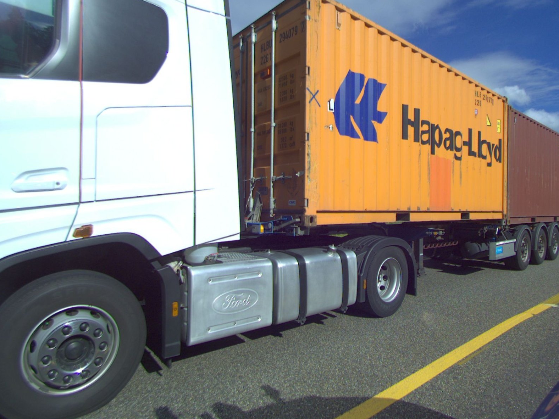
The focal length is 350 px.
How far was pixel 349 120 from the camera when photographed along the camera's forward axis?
426 cm

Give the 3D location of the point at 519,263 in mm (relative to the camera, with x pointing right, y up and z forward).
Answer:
(5781, -1260, 8324)

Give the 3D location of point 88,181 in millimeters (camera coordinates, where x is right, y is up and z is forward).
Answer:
(-1343, 188, 2513)

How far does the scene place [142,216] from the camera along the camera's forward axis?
274 centimetres

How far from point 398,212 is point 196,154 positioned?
10.7ft

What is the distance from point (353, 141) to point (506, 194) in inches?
200

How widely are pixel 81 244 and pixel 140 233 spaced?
1.32 feet

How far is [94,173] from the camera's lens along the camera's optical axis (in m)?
2.53

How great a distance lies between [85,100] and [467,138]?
611 cm

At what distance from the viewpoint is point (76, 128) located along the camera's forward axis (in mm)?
2460

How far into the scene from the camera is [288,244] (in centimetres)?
458

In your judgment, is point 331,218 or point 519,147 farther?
point 519,147

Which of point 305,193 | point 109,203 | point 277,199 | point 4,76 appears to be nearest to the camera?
point 4,76

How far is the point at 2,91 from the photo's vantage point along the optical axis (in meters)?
2.20

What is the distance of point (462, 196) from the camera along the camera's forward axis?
6182 mm

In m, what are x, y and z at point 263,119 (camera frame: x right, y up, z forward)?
(-0.21, 1.14, 4.65)

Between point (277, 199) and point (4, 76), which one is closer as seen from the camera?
point (4, 76)

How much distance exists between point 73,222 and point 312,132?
8.05 feet

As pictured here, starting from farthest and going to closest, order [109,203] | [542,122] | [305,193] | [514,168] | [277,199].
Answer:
[542,122] > [514,168] > [277,199] > [305,193] > [109,203]

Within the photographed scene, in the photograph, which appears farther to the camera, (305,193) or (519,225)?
(519,225)

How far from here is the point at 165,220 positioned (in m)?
2.87

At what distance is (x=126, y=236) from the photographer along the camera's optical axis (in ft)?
8.59

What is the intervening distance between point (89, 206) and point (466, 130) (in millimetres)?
6215
